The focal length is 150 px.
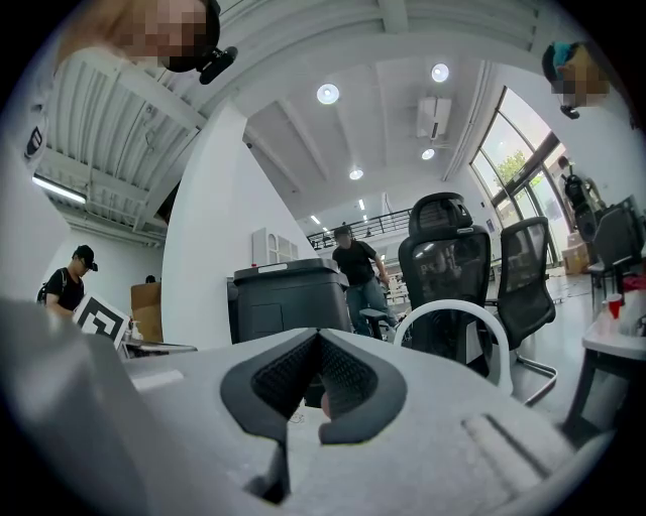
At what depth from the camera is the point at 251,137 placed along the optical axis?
12.509 feet

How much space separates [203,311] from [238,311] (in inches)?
7.62

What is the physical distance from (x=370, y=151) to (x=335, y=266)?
18.577 feet

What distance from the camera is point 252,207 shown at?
2.24m

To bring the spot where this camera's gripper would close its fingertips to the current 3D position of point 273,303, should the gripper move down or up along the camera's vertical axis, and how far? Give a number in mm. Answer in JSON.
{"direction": "down", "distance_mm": 157}

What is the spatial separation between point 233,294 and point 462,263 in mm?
1036

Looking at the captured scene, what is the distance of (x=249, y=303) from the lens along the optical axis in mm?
642

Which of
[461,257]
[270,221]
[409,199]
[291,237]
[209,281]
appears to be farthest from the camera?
[409,199]

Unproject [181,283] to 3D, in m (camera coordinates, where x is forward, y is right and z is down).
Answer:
(0.435, -0.513, 0.104)

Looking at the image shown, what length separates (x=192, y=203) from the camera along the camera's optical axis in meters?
0.52

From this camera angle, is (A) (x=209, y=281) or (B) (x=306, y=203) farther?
(B) (x=306, y=203)

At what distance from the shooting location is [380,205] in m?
5.82

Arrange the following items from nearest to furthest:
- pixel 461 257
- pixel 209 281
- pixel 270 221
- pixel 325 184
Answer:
1. pixel 461 257
2. pixel 209 281
3. pixel 270 221
4. pixel 325 184

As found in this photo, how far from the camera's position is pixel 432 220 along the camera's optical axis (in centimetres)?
51.5

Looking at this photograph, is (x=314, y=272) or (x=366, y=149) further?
(x=366, y=149)

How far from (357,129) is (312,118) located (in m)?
1.44

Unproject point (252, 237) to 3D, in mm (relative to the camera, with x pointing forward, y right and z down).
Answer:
(2091, -997, -264)

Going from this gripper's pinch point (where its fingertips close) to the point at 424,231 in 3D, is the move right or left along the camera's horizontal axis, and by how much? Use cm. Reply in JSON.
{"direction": "right", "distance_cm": 36.9}

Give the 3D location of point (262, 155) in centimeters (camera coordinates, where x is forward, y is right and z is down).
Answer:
(449.4, -201.1, -343.7)

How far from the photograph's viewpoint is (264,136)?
396.6cm

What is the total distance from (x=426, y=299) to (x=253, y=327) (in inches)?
27.79

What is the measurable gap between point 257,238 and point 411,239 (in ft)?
6.58

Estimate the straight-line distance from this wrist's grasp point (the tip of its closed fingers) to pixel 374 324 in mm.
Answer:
736

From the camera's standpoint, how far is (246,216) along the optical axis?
207.4 centimetres

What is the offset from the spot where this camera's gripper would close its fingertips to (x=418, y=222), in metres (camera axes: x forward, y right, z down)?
(0.428, 0.389, -0.185)

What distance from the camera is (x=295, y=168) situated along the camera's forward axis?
531.9 cm

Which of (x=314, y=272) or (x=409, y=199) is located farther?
(x=409, y=199)
